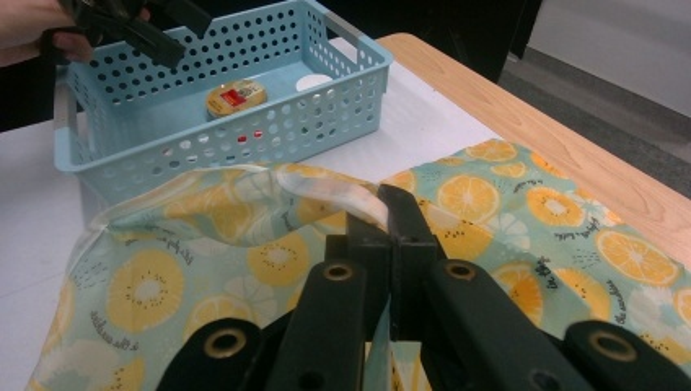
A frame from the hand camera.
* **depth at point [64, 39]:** 11.9 in.
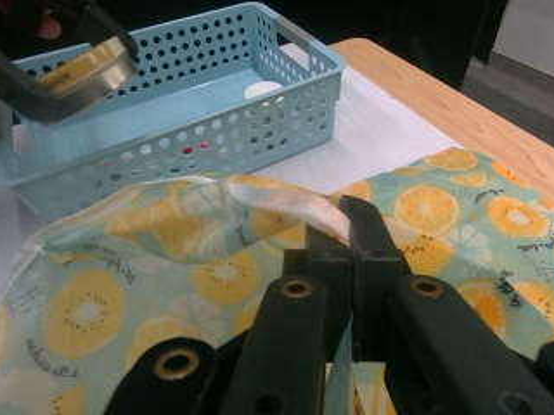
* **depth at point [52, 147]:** 16.9 in.
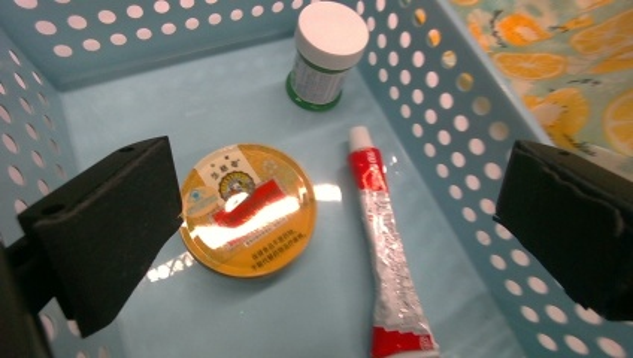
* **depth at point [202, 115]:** 8.0 in.
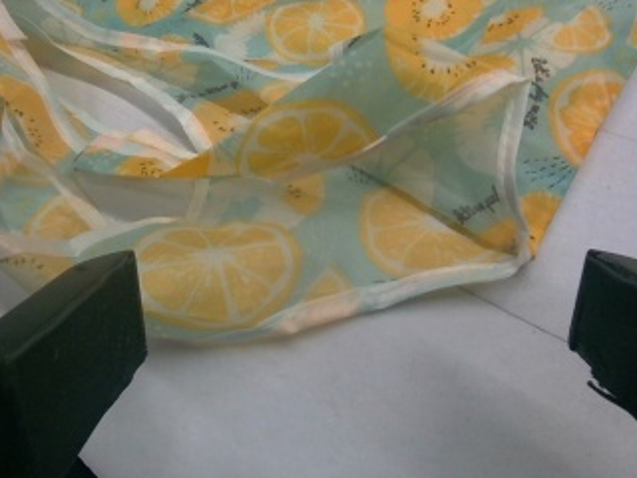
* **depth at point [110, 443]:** 5.1 in.
